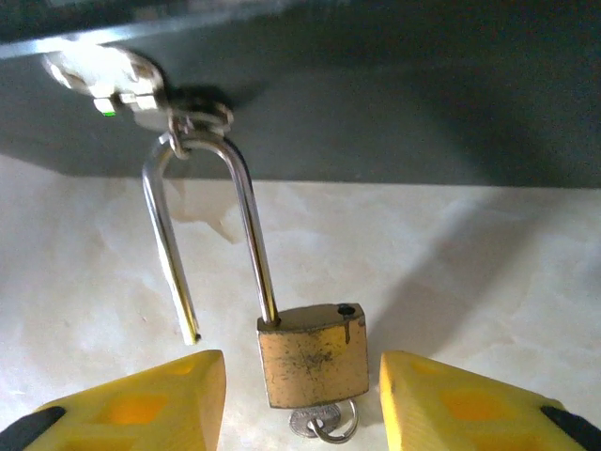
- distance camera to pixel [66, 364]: 6 inches
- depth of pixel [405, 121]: 3 inches
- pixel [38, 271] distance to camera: 7 inches
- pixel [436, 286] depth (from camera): 4 inches
